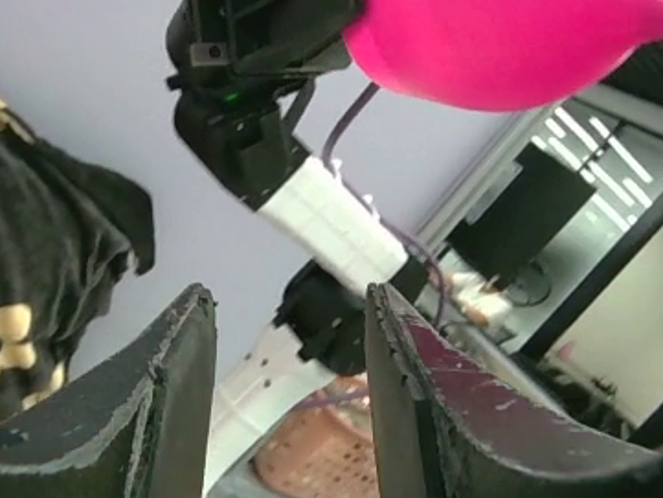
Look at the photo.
depth of pixel 449,67	9.4 inches
straight-line distance pixel 386,169 to pixel 634,359	153.2 inches
3D dist pixel 449,67 to pixel 142,52	24.3 inches
